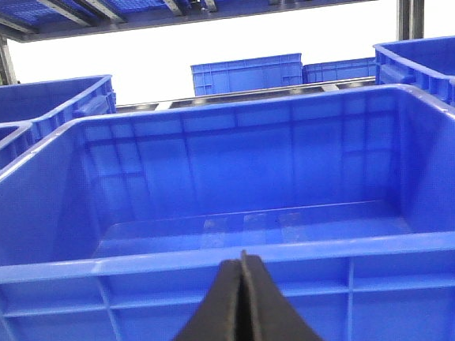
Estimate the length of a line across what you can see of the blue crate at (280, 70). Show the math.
True size ~ 39.8 cm
Edge pixels: (193, 80), (301, 68)
Apparent size = sqrt((301 - 193)**2 + (80 - 68)**2) = 109 px
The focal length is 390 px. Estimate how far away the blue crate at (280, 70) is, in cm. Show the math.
Distance from the camera = focal length * true size / apparent size = 390 * 39.8 / 109 = 142.4 cm
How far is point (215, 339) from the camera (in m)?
0.07
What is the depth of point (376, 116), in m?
0.48
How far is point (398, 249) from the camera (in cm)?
19.7
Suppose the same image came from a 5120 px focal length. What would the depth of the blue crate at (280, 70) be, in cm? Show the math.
Distance from the camera = focal length * true size / apparent size = 5120 * 39.8 / 109 = 1869.5 cm
